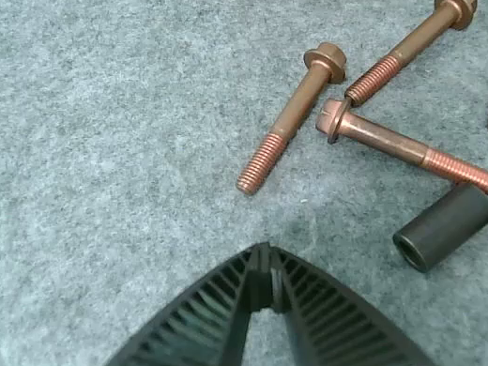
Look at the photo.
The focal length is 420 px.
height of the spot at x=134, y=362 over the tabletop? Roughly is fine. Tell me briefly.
The spot at x=134, y=362 is 0.08 metres above the tabletop.
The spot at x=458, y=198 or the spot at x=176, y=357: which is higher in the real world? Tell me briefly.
Of the spot at x=458, y=198 and the spot at x=176, y=357, the spot at x=176, y=357 is higher.
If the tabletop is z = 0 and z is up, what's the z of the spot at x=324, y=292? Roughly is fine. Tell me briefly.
Measured up from the tabletop, the spot at x=324, y=292 is at 0.05 metres.
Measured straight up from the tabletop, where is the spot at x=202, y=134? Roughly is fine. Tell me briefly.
Measured up from the tabletop, the spot at x=202, y=134 is at 0.00 metres.
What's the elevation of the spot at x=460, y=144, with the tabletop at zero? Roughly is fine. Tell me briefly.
The spot at x=460, y=144 is 0.00 metres above the tabletop.
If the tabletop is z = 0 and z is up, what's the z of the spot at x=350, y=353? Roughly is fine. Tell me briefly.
The spot at x=350, y=353 is 0.07 metres above the tabletop.
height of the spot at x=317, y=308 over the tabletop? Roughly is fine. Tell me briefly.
The spot at x=317, y=308 is 0.06 metres above the tabletop.
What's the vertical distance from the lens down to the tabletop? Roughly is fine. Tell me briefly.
The camera is 0.16 metres above the tabletop.
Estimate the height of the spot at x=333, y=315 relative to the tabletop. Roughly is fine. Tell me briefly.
Relative to the tabletop, the height of the spot at x=333, y=315 is 0.06 metres.
